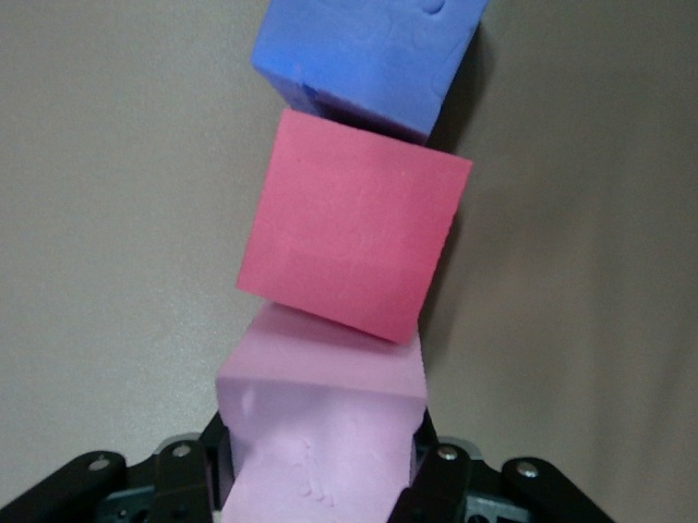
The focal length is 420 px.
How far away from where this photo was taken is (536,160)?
0.188 m

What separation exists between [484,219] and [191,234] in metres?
0.132

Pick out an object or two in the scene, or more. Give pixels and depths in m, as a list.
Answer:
- pink block (317, 436): 0.130 m

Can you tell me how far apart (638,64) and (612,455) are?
0.622 feet

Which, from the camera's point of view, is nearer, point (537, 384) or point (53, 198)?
point (53, 198)

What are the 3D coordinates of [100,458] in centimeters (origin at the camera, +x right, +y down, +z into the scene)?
(-6.4, 4.9, 10.7)

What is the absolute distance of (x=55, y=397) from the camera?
20.0 cm

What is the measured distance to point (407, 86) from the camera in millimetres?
124

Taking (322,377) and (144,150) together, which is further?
(144,150)

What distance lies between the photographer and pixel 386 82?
12.4 cm

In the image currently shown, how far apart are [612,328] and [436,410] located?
9.4 centimetres

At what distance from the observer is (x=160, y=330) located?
0.196 m

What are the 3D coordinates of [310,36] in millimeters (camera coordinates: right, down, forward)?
(-12, -67, 123)

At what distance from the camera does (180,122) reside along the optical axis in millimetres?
180

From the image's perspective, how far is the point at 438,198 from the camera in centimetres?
12.8

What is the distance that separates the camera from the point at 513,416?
0.211 meters

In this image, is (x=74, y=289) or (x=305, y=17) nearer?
(x=305, y=17)

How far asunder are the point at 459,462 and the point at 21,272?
0.200 m
